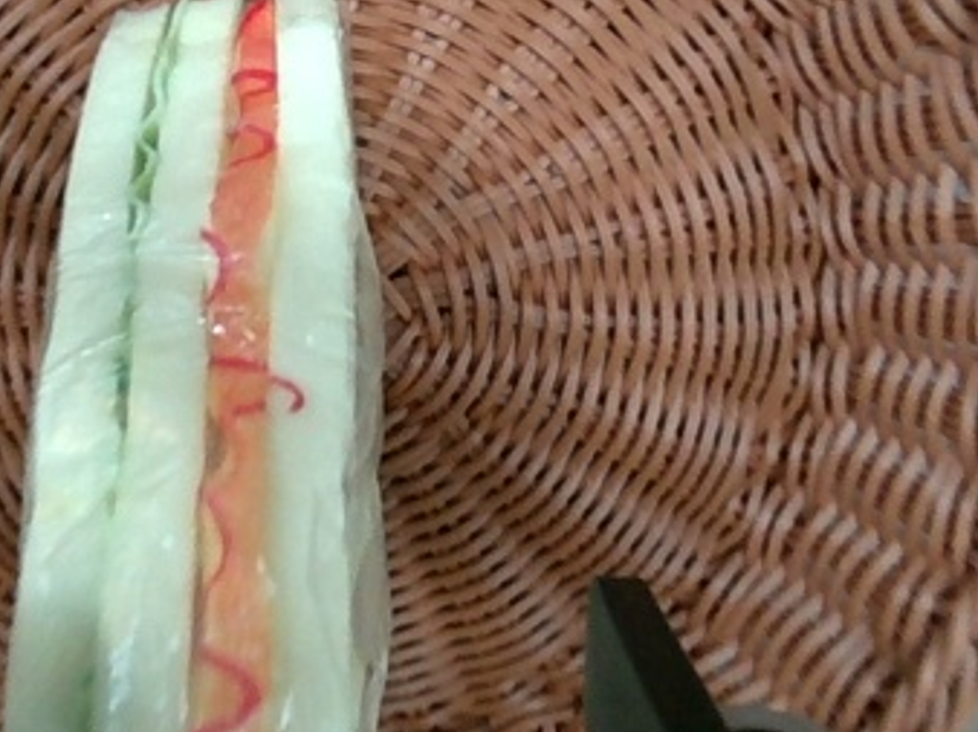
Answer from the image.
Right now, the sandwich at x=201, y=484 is 1.9 cm from the gripper tips.
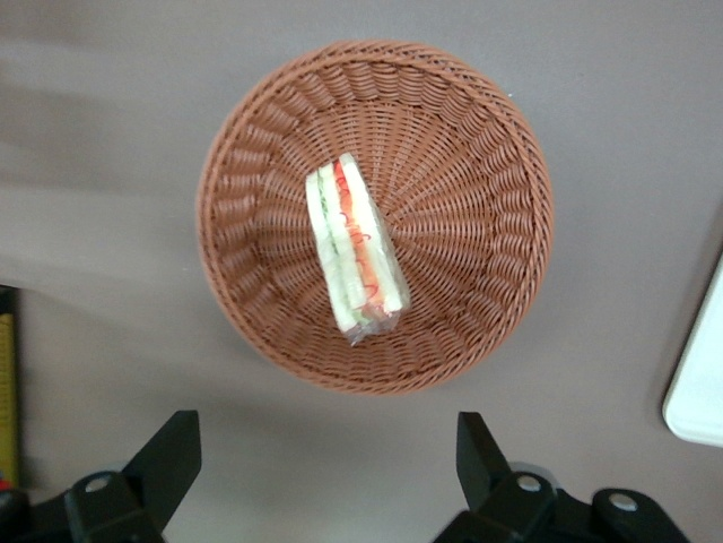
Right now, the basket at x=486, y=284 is 27.4 cm from the gripper tips.
